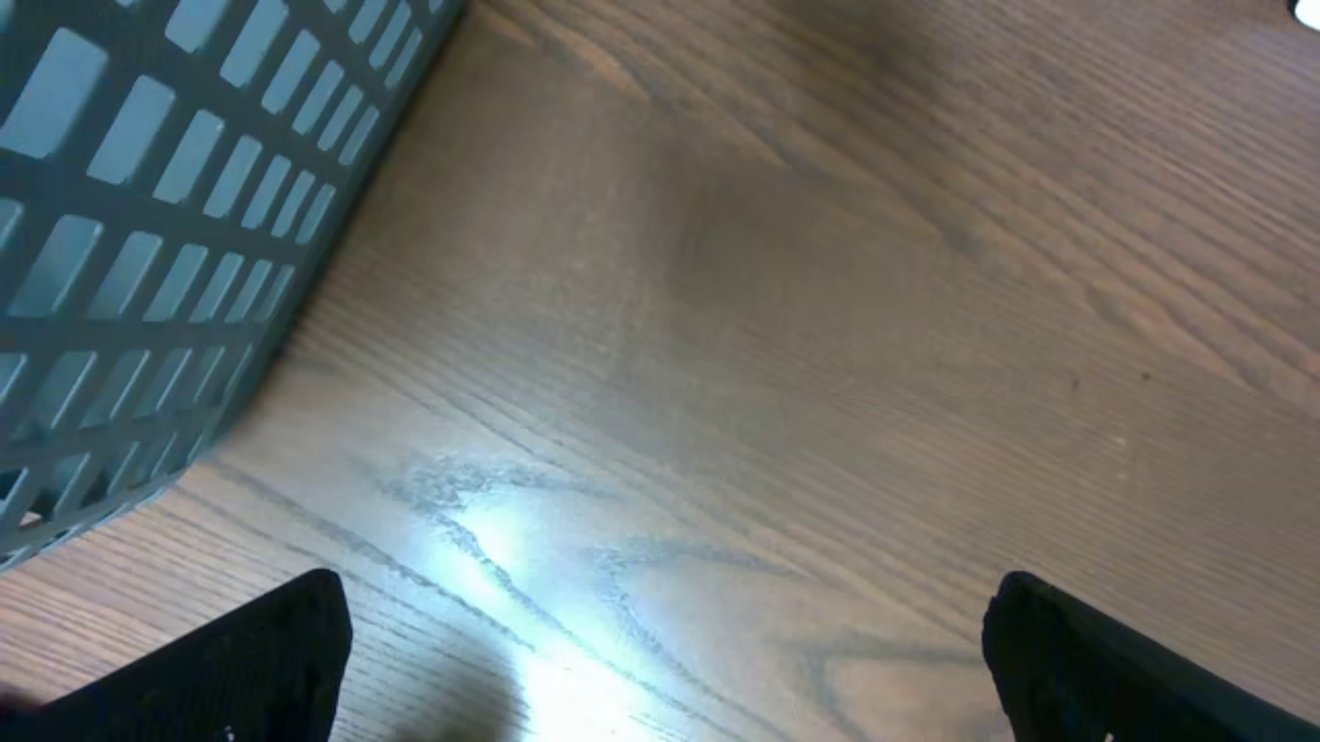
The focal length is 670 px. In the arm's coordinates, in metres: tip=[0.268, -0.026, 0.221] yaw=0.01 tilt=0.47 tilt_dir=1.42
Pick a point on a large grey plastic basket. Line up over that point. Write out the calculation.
Large grey plastic basket: at (199, 112)
Spot straight below the gripper: (622, 444)
Gap right in the picture: about -0.116 m
Gap up in the picture: about 0.101 m
Picture right, in the arm's axes = (cos(yaw), sin(yaw)) = (cos(0.01), sin(0.01)) = (1.000, 0.010)
Picture up, in the arm's axes = (-sin(yaw), cos(yaw)) = (-0.010, 1.000)
Move = gap right * picture right + gap up * picture up = -0.116 * (1.000, 0.010) + 0.101 * (-0.010, 1.000) = (-0.117, 0.100) m
Goal = tip + move = (0.268, -0.026) + (-0.117, 0.100) = (0.151, 0.074) m
Distance to move = sqrt((-0.117)^2 + 0.100^2) = 0.154 m
Already lined up (within 0.02 m)? 0.154 >= 0.02, so no
